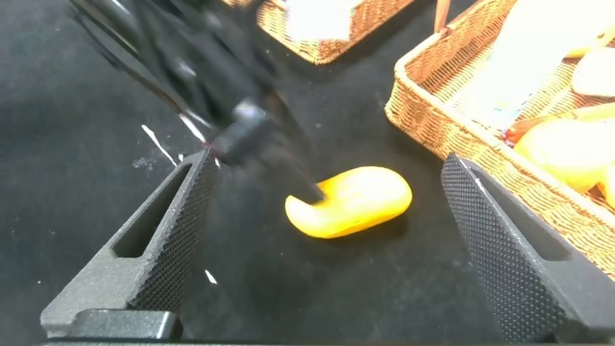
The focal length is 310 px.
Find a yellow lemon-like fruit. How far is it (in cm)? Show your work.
Position in the image: (368, 192)
Opposite edges: (293, 224), (405, 181)
Apparent size = sqrt((405 - 293)**2 + (224 - 181)**2) = 120 px
Physical size ~ 11.5 cm
Distance from the camera = focal length * physical size / apparent size = 310 * 11.5 / 120 = 29.7 cm
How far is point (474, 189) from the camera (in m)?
0.104
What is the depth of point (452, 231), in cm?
31.1
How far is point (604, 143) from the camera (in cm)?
26.6
